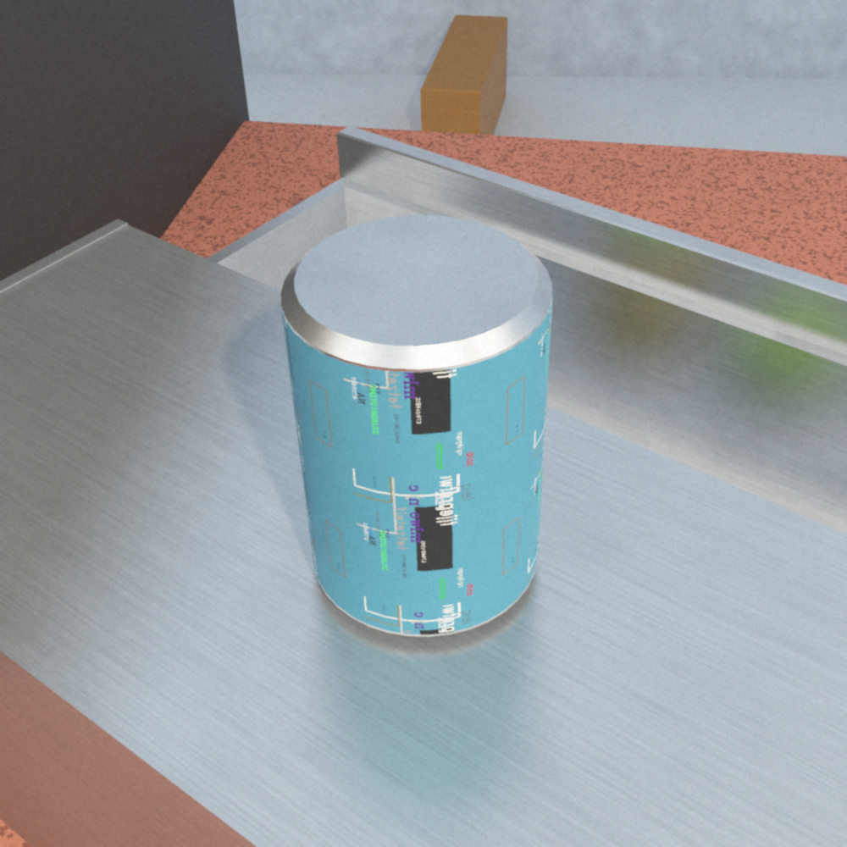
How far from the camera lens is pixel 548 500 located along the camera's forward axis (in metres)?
0.396

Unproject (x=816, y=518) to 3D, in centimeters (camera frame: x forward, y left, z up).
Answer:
(57.1, -19.8, -4.8)

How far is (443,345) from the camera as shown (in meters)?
0.281

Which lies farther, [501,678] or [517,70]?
[517,70]

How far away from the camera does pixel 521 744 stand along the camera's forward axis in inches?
12.58

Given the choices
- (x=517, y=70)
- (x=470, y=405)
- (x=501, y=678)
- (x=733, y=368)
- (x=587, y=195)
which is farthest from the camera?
(x=517, y=70)

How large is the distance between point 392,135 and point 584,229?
463 mm

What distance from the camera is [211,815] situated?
30.7cm

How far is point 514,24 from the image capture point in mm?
2998

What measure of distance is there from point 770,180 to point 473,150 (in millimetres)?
247

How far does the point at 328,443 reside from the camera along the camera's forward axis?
1.011 ft

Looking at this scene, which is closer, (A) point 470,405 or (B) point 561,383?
(A) point 470,405

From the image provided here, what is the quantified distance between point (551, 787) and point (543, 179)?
69.0 centimetres

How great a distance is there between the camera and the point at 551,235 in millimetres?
590

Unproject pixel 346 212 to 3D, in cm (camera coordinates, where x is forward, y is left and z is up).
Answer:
(66.8, 4.5, 12.5)

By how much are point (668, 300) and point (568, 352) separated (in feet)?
0.247

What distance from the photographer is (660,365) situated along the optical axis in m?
0.581

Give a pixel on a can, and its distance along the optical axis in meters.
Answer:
[420, 417], 0.290 meters
